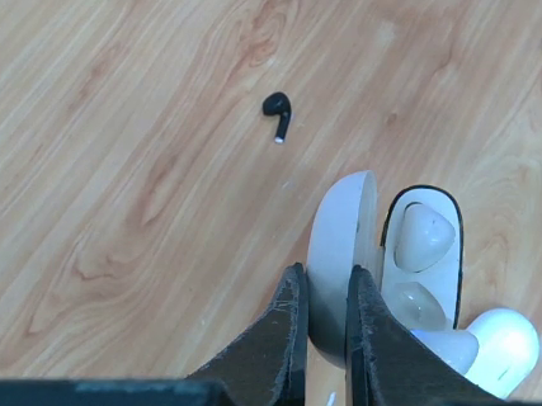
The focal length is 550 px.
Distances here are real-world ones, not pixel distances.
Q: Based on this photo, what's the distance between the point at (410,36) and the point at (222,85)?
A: 132 millimeters.
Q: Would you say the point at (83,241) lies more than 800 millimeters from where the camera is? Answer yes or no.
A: No.
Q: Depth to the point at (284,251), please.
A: 325 millimeters.
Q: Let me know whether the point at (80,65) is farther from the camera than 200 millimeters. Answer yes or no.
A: Yes.
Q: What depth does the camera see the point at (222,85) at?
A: 364 millimeters.
